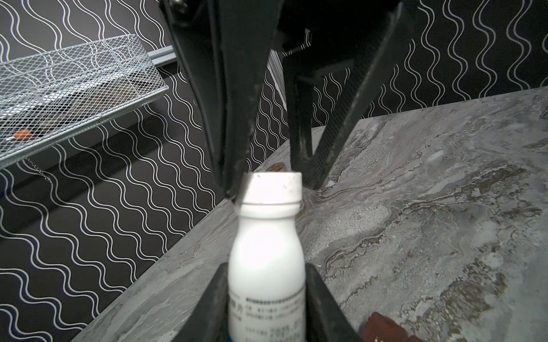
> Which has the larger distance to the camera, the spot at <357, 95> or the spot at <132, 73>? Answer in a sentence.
The spot at <132, 73> lies farther out.
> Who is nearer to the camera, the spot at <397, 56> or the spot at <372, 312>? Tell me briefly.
Looks like the spot at <397, 56>.
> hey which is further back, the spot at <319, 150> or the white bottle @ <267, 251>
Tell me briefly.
The spot at <319, 150>, I'd say.
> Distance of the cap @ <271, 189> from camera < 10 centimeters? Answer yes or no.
yes
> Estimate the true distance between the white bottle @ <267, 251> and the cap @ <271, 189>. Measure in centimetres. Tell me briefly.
Looks like 2.2 centimeters.
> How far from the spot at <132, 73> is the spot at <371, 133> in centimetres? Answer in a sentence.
It comes to 57.1 centimeters.
